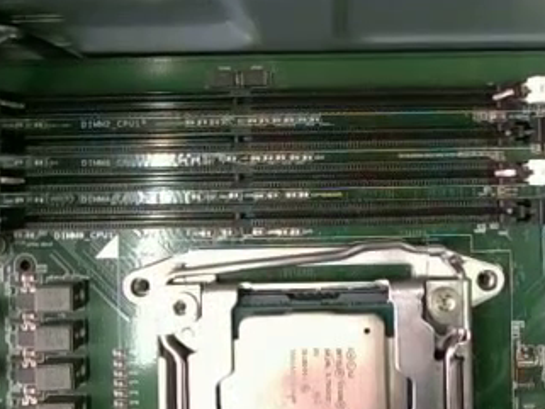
Please give distance of the surface at (469, 399) from the surface at (381, 43). No need to be exact.
About 4in, straight-line.
Please give distance of the cpu cover @ (449, 321) from the surface at (347, 4). No need to be exact.
About 3in, straight-line.
Please give distance of the surface at (128, 318) from the surface at (420, 48). No need to be exact.
About 4in, straight-line.
